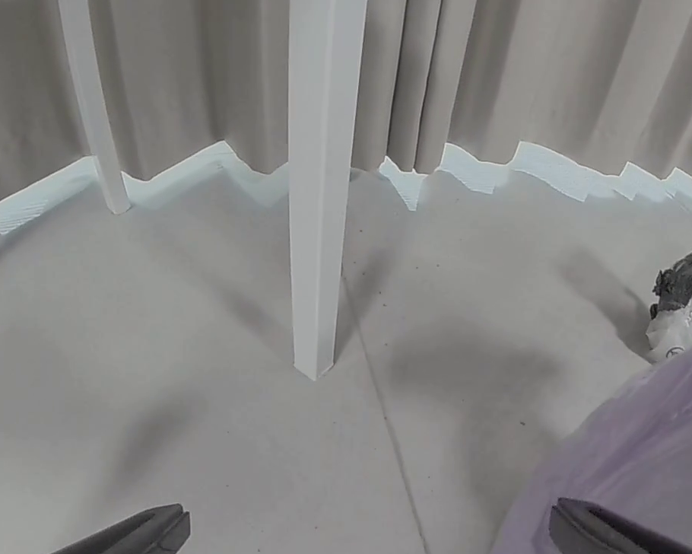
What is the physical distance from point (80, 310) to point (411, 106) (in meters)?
0.477

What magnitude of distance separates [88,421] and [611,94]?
0.865 m

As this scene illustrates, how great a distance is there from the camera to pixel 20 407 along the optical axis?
0.289m

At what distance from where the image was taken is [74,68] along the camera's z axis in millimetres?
368

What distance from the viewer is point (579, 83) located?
23.76 inches

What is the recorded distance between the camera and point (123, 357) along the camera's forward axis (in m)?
0.342

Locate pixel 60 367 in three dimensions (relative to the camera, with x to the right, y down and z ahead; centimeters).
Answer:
(-27.9, 8.2, 32.6)

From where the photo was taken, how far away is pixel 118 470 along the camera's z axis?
0.265 metres

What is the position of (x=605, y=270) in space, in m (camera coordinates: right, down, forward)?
(0.375, -0.016, 0.505)

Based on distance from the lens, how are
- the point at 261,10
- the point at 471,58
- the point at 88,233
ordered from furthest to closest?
the point at 471,58 > the point at 88,233 > the point at 261,10

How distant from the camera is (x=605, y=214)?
624 millimetres

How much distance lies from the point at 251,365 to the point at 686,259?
49.6 cm

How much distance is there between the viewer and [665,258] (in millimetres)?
551

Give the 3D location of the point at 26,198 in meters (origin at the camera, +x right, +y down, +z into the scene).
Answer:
(-0.503, -0.134, 0.520)

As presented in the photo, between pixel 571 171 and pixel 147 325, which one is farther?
pixel 571 171

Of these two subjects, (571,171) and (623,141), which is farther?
(571,171)

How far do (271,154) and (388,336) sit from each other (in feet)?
1.016

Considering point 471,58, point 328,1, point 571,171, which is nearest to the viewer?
point 328,1

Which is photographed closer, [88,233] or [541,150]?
[88,233]

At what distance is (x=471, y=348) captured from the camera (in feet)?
1.262

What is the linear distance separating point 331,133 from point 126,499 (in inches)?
11.61

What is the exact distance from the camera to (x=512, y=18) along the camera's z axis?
0.485 m

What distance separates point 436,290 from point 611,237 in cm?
36.4
